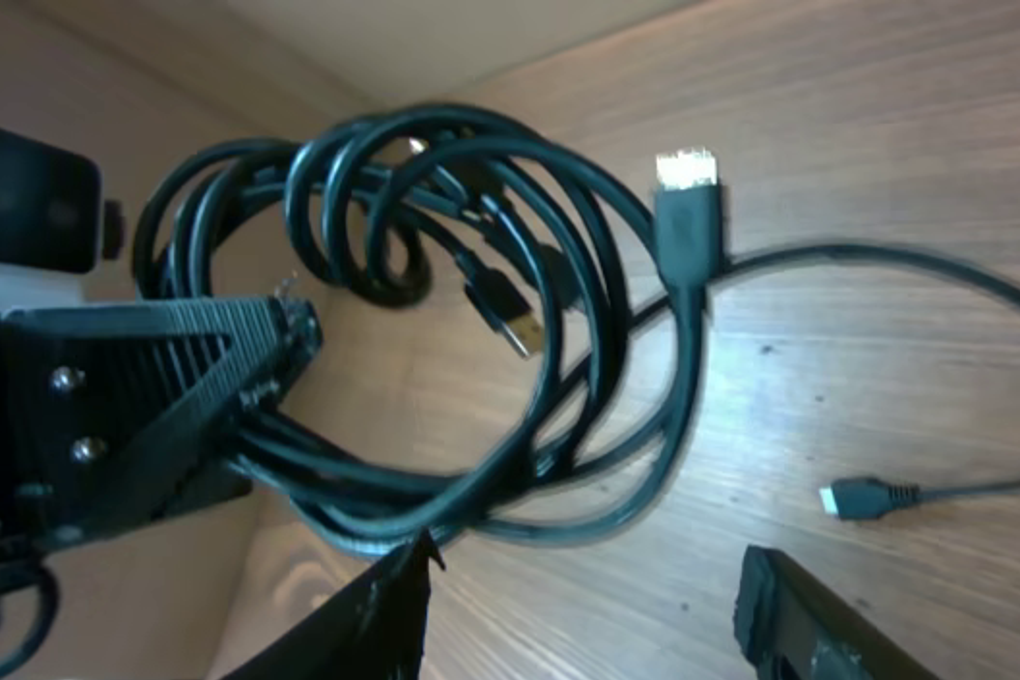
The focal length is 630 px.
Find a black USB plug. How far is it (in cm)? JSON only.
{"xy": [858, 499], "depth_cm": 31.5}
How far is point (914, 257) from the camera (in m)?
0.34
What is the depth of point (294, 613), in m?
0.68
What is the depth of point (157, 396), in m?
0.17
